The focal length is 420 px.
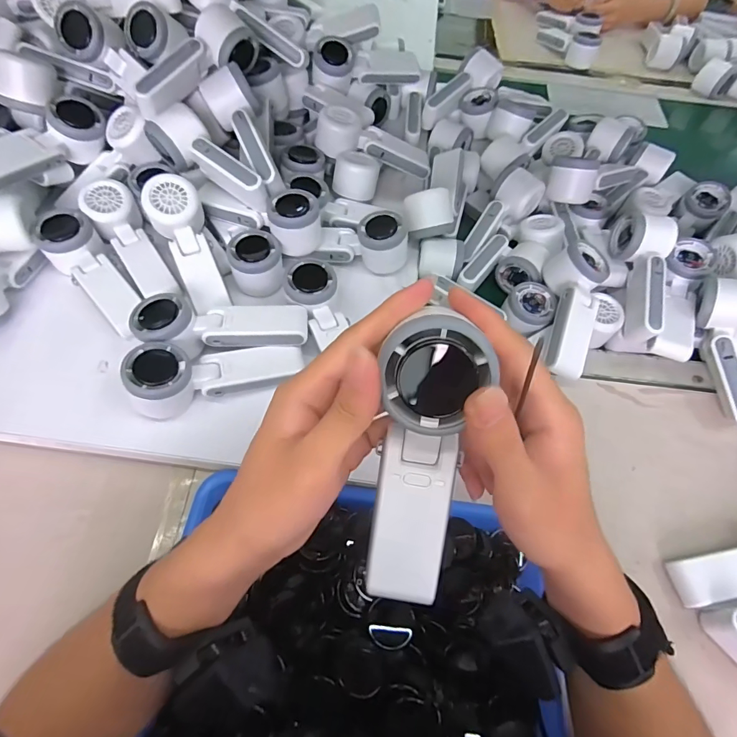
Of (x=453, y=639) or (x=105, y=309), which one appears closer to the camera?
(x=453, y=639)

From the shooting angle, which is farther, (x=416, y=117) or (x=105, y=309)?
(x=416, y=117)

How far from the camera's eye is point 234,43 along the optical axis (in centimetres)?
50.3

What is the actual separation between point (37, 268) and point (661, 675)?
2.216ft

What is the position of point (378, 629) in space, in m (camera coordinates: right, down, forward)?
(0.008, 0.205, 0.330)

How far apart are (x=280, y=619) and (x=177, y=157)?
506mm

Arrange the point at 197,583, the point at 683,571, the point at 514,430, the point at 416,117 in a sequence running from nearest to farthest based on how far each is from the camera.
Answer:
the point at 514,430 < the point at 197,583 < the point at 683,571 < the point at 416,117

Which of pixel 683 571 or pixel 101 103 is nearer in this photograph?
pixel 683 571

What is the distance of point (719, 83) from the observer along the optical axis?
2.645 ft

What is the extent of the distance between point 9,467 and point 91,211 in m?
0.29

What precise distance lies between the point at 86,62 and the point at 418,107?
44.3cm

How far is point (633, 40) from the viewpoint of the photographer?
1010 mm

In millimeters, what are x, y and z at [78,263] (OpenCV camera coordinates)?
(-321, -116, 465)

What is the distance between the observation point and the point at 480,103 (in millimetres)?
650

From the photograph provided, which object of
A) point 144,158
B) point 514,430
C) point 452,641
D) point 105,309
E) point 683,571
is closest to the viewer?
point 514,430

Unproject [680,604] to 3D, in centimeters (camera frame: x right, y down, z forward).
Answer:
(29.4, 22.2, 39.4)

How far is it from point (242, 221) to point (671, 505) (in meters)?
0.57

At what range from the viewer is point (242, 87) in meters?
0.49

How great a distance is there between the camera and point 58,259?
0.47 meters

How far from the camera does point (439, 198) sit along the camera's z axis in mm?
520

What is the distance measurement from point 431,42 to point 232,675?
1038 mm

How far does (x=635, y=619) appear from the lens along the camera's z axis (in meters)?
0.23

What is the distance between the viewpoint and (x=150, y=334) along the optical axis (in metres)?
0.40
